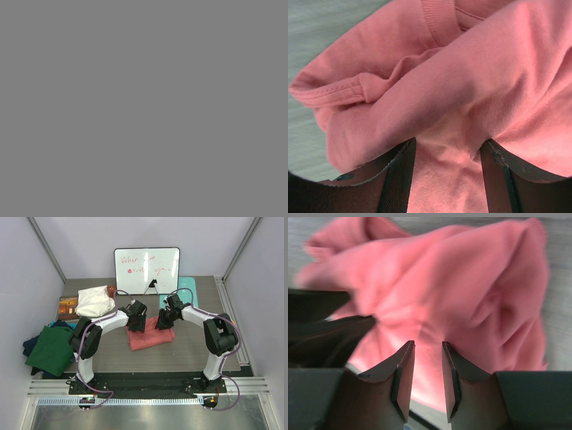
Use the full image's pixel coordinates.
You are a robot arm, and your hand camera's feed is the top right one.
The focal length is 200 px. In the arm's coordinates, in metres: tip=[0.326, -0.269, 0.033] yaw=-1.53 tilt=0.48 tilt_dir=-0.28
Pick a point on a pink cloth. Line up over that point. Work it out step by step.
Pink cloth: at (495, 76)
Spot straight below the gripper: (449, 138)
Gap right in the picture ~ 0.023 m
Gap up in the picture ~ 0.050 m
Picture right, in the arm's axes = (cos(yaw), sin(yaw)) = (cos(-1.53), sin(-1.53)) = (0.041, -0.999)
Picture up, in the arm's axes = (-sin(yaw), cos(yaw)) = (0.999, 0.041)
Move = gap right * picture right + gap up * picture up = 0.023 * (0.041, -0.999) + 0.050 * (0.999, 0.041) = (0.051, -0.021) m
Goal = tip + move = (0.326, -0.269) + (0.051, -0.021) = (0.377, -0.290) m
Distance to move = sqrt(0.051**2 + (-0.021)**2) = 0.055 m
Already lined up (within 0.02 m)? 0.055 >= 0.02, so no
